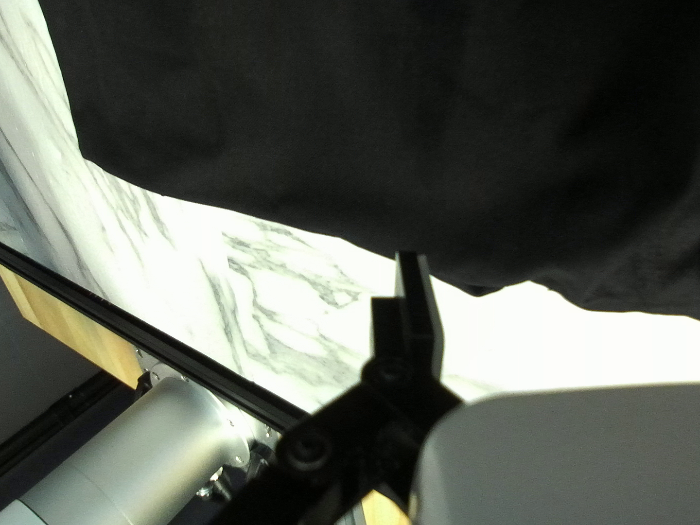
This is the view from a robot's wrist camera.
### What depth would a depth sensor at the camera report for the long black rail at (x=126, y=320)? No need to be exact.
approx. 479 mm

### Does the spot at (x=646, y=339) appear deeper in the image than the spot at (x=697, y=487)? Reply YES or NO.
YES

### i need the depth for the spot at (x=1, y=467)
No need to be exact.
approx. 782 mm

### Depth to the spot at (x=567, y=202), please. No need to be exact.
approx. 170 mm

